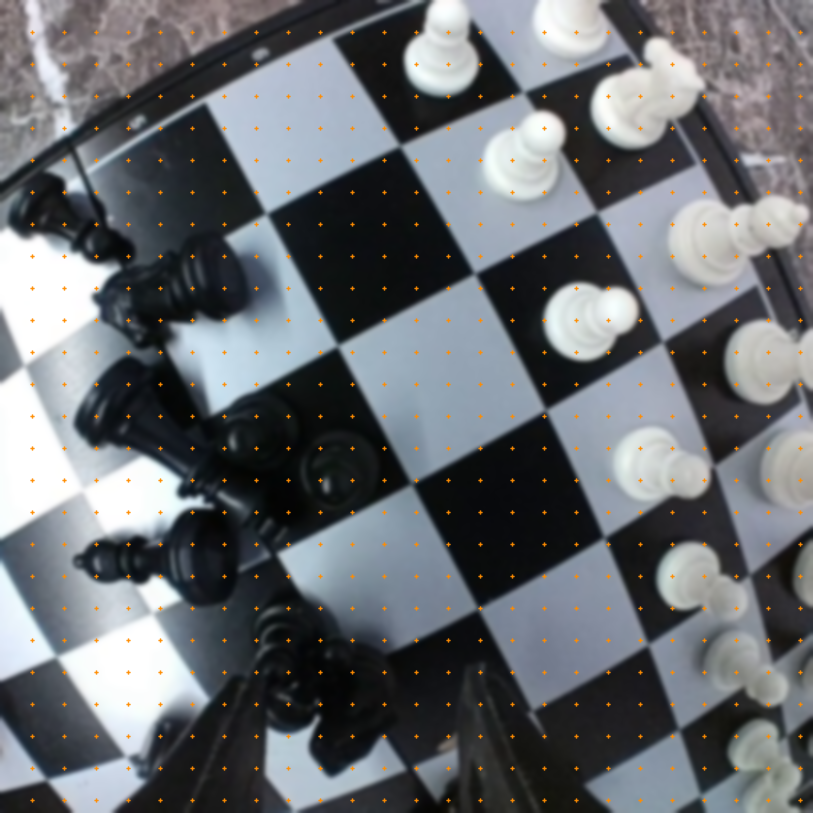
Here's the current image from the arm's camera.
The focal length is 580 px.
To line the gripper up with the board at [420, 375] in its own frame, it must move 4.3 centimeters up.
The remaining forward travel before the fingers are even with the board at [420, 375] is 4.5 centimeters.
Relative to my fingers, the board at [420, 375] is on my right.
